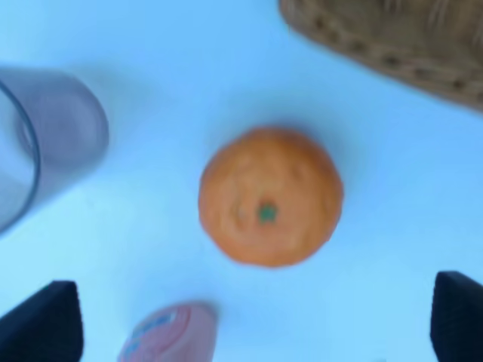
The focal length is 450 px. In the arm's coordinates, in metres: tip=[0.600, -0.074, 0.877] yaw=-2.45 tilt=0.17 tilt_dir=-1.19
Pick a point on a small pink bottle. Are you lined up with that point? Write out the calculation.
Small pink bottle: pixel (170, 332)
Spot straight below the gripper: (239, 207)
Offset right in the image ≈ -0.037 m
Offset up in the image ≈ -0.079 m
Image right, in the arm's axes = (cos(yaw), sin(yaw)) = (cos(-2.45), sin(-2.45)) = (-0.770, -0.638)
Image up, in the arm's axes = (-sin(yaw), cos(yaw)) = (0.638, -0.770)
Move = offset right × image right + offset up × image up = -0.037 × (-0.770, -0.638) + (-0.079) × (0.638, -0.770) = (-0.022, 0.084) m
Goal = tip + move = (0.600, -0.074) + (-0.022, 0.084) = (0.578, 0.010) m
Length of the move = √((-0.022)² + 0.084²) = 0.087 m
Lined up (within 0.02 m)? 0.087 ≥ 0.02, so no
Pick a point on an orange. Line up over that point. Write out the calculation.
Orange: pixel (271, 196)
Spot straight below the gripper: (239, 207)
Offset right in the image ≈ 0.014 m
Offset up in the image ≈ 0.006 m
Image right, in the arm's axes = (cos(yaw), sin(yaw)) = (cos(-2.45), sin(-2.45)) = (-0.770, -0.638)
Image up, in the arm's axes = (-sin(yaw), cos(yaw)) = (0.638, -0.770)
Move = offset right × image right + offset up × image up = 0.014 × (-0.770, -0.638) + 0.006 × (0.638, -0.770) = (-0.007, -0.014) m
Goal = tip + move = (0.600, -0.074) + (-0.007, -0.014) = (0.593, -0.088) m
Length of the move = √((-0.007)² + (-0.014)²) = 0.016 m
Lined up to begin with (within 0.02 m)? 0.016 < 0.02, so yes
